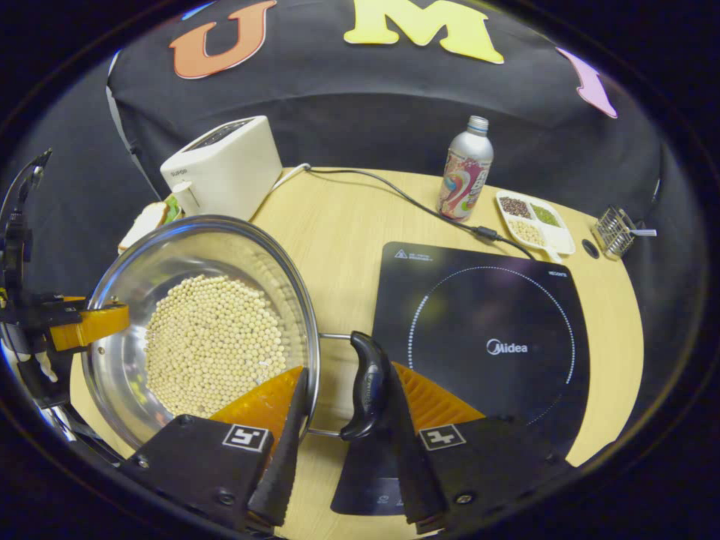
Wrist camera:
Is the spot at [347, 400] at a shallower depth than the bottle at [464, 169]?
Yep.
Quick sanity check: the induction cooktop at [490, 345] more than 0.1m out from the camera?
Yep.
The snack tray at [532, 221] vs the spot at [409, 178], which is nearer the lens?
snack tray at [532, 221]
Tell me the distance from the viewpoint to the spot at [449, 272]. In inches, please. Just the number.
10.2
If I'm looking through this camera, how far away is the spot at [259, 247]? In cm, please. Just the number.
18.0
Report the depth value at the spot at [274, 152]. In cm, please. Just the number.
43.0
